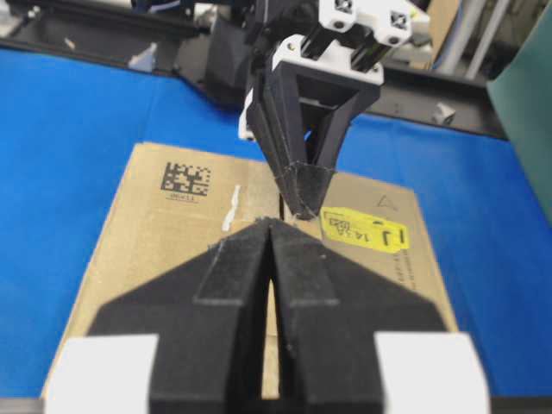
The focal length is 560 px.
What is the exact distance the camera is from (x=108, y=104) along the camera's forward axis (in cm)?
61.9

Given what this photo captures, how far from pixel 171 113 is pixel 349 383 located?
59.8cm

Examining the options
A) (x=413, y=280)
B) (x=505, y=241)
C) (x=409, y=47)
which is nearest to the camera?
(x=413, y=280)

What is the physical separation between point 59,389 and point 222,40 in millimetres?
623

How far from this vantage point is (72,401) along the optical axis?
0.063 metres

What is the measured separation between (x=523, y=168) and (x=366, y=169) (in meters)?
0.217

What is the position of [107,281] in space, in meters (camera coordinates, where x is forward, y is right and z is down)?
(0.291, -0.086, 0.035)

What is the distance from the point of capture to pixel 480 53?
227.1 centimetres

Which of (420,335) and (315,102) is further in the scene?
(315,102)

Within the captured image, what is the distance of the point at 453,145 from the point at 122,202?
19.53 inches

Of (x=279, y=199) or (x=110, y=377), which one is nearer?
(x=110, y=377)

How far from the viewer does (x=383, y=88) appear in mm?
800

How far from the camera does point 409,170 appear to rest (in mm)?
643

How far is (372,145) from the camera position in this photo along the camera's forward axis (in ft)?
2.195

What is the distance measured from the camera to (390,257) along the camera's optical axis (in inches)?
13.88

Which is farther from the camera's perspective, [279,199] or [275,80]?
[279,199]

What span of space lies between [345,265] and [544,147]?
651mm

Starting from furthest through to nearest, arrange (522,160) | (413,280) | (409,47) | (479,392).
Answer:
(409,47), (522,160), (413,280), (479,392)

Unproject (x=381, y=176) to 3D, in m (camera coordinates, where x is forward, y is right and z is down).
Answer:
(0.622, 0.120, -0.042)

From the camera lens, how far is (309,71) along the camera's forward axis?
0.946 ft

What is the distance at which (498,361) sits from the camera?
1.478 feet

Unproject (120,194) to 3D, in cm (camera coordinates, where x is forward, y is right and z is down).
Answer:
(34.6, -9.4, -1.2)

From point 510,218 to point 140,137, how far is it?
1.335 feet
